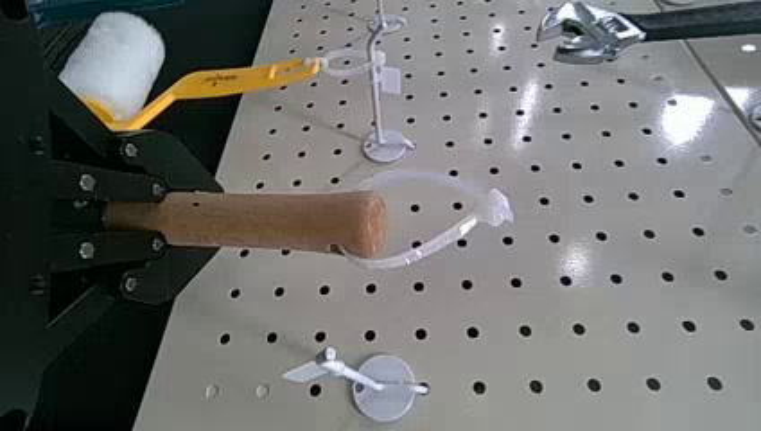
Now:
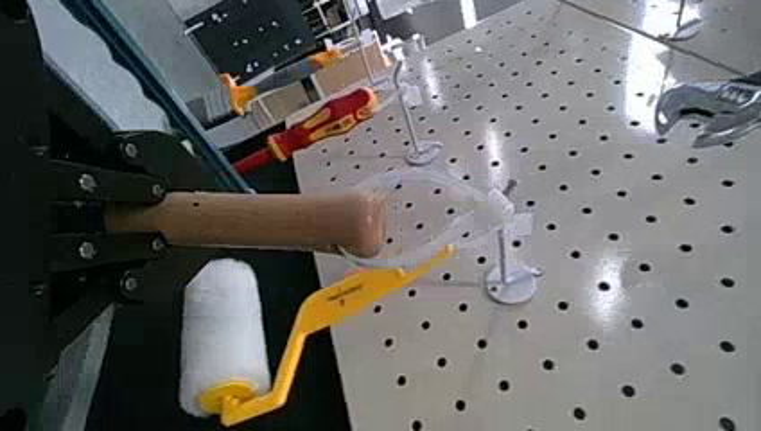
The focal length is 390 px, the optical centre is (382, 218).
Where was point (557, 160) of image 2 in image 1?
[490, 69]
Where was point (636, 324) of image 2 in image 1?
[458, 207]
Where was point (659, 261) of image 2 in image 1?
[508, 170]
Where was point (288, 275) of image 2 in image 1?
hidden
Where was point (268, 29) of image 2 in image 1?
out of view
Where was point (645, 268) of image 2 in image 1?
[494, 172]
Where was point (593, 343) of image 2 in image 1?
[416, 208]
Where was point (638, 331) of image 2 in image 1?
[454, 210]
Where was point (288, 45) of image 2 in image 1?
out of view
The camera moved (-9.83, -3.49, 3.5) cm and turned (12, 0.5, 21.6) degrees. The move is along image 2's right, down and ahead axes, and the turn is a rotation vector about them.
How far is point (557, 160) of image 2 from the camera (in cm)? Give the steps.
Match in image 1: (490, 69)
Lens distortion: small
Without the rotation = (490, 69) rotated by (-12, -0.5, -21.6) degrees = (436, 129)
Disparity in x = 436 - 557 = -121 px
Pixels from centre = 436 - 382 = 54 px
Depth = (focal length * move right - pixels from centre * move ahead) / disparity = (390 * (-9.83) - 54 * 3.5) / (-121) = (-3833.7 - 189) / (-121) = -4022.7 / (-121) = 33.2 cm
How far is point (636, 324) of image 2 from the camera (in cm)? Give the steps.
Match in image 1: (458, 207)
Lens distortion: small
Without the rotation = (458, 207) rotated by (-12, -0.5, -21.6) degrees = (461, 260)
Disparity in x = 461 - 636 = -175 px
Pixels from centre = 461 - 382 = 79 px
Depth = (focal length * move right - pixels from centre * move ahead) / disparity = (390 * (-9.83) - 79 * 3.5) / (-175) = (-3833.7 - 276.5) / (-175) = -4110.2 / (-175) = 23.5 cm
